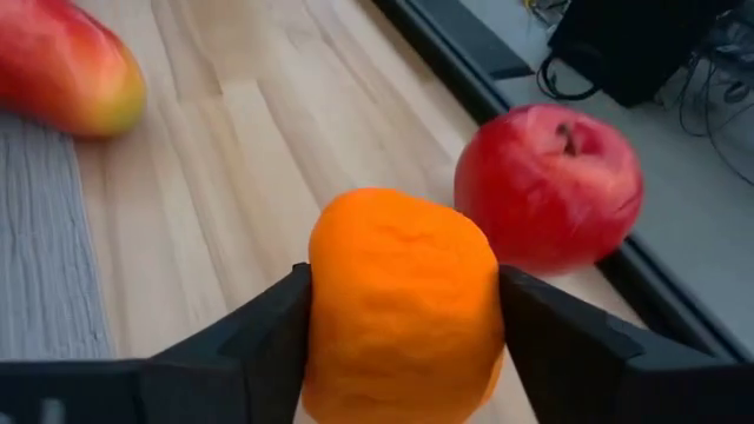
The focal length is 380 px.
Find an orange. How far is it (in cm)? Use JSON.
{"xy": [401, 293], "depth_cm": 8.9}
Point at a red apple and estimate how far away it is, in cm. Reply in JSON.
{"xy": [548, 183], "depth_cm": 15.0}
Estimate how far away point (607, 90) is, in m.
1.969
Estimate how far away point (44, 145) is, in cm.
19.0
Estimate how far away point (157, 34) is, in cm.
26.3
